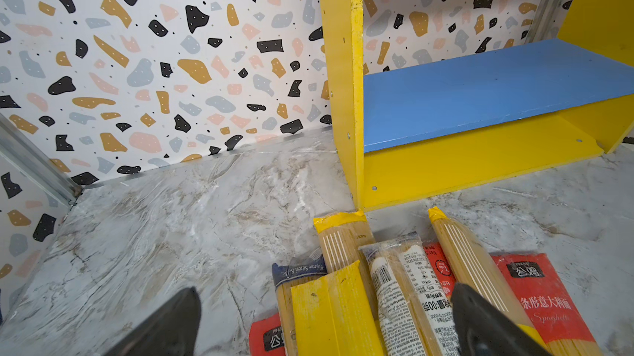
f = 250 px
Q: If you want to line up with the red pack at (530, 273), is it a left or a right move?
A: right
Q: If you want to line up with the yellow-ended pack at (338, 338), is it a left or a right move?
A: right
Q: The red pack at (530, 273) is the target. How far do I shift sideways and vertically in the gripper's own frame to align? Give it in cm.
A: right by 26.4 cm / down by 17.7 cm
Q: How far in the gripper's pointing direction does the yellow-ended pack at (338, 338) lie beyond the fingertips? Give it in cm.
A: 9.1 cm
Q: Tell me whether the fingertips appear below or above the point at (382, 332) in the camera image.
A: above
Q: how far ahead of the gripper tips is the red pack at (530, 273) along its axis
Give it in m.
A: 0.164 m
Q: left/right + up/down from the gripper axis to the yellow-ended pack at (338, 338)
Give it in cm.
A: right by 1.3 cm / down by 17.7 cm
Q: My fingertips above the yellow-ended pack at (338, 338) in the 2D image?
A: yes
